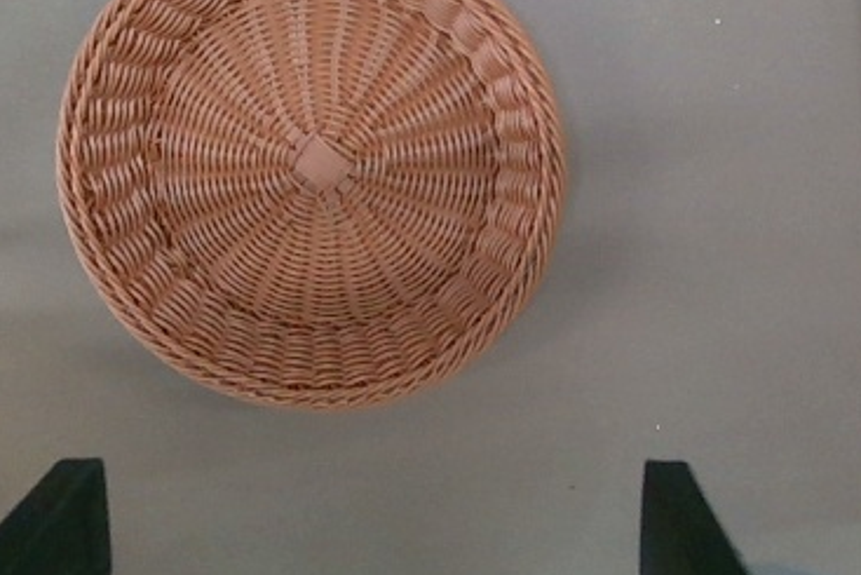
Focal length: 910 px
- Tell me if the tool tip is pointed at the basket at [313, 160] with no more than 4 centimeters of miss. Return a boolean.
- false
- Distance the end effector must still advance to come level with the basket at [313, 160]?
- 408 millimeters
